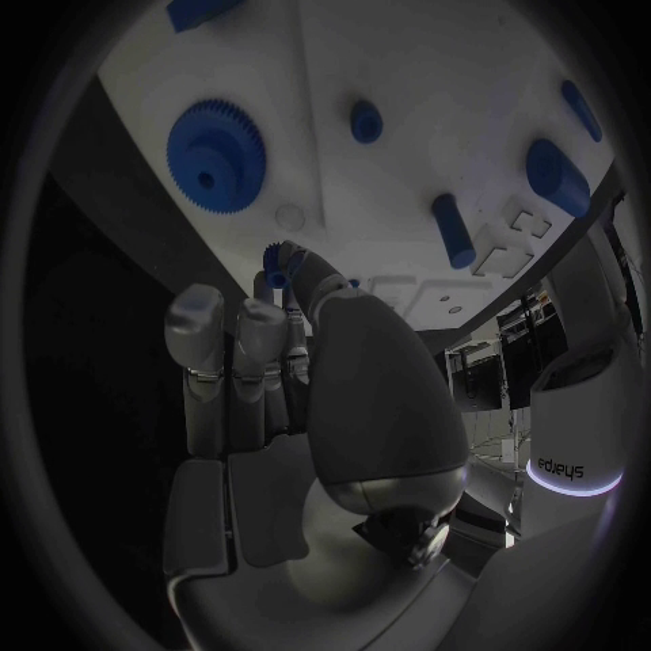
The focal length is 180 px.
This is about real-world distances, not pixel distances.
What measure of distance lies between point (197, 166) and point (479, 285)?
0.988 ft

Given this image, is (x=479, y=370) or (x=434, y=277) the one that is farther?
(x=479, y=370)

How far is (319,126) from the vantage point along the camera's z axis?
68mm

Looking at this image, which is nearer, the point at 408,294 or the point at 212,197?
the point at 212,197

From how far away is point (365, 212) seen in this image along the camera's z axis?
0.367ft

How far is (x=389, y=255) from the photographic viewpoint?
6.46 inches

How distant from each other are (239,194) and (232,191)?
0.034 feet

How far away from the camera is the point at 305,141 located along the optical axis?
0.274 ft

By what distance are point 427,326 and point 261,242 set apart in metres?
0.305

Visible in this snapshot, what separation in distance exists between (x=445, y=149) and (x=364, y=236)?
0.250ft

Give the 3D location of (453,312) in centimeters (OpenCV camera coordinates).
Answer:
(21.5, -1.7, 24.9)

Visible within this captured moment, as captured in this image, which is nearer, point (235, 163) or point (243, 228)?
point (235, 163)

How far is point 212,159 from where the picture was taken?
2.68 inches

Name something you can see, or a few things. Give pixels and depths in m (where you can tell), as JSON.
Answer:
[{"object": "blue gear", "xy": [216, 148], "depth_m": 0.066}, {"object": "board", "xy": [353, 56]}]

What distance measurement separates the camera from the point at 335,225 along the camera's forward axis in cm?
12.5

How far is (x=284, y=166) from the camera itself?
0.314ft

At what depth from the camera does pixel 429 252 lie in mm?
156

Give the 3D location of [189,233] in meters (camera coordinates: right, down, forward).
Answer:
(-0.124, -0.069, 0.138)
